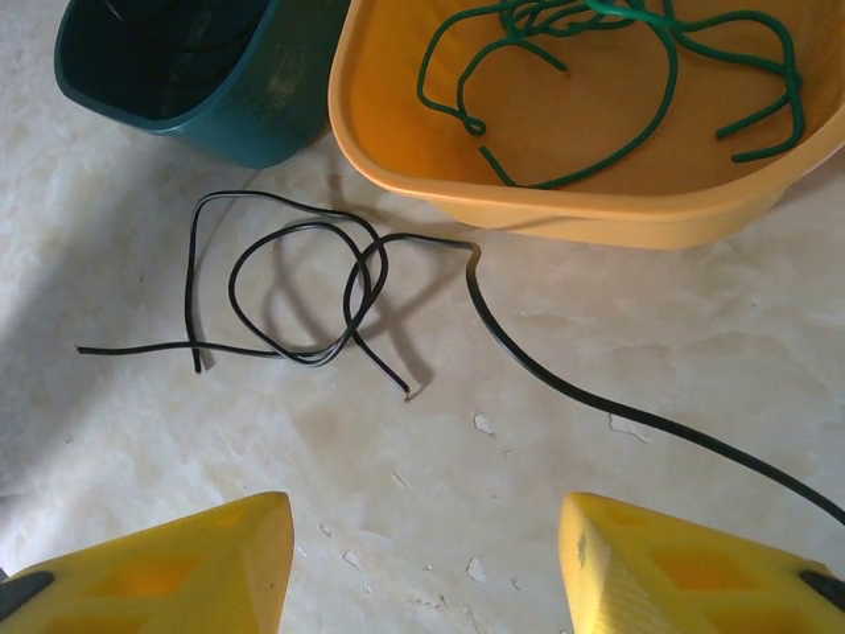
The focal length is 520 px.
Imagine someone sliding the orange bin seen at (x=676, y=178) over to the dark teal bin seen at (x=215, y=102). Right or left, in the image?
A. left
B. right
A
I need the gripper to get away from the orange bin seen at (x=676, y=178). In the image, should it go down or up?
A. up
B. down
B
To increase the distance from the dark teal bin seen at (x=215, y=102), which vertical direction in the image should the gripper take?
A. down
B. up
A
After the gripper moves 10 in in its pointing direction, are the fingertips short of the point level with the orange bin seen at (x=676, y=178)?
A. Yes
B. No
B
